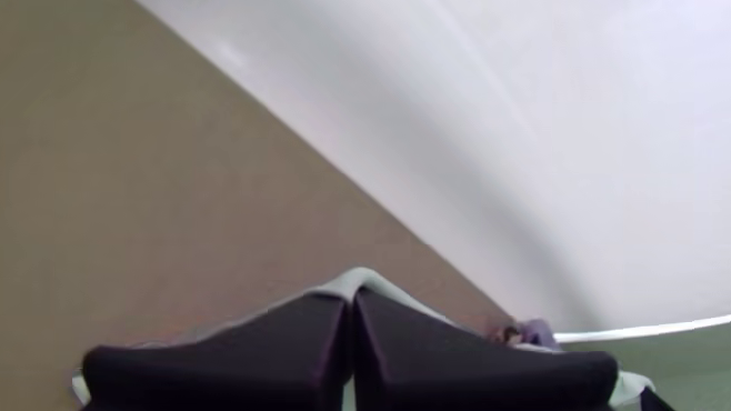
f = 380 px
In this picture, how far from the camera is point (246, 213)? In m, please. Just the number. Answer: 0.391
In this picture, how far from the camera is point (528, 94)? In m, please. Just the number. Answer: 0.393
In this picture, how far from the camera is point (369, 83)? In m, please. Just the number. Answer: 0.438
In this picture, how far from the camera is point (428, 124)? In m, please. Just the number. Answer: 0.473
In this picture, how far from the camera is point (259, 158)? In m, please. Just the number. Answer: 0.416
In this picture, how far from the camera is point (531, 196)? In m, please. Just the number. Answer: 0.542
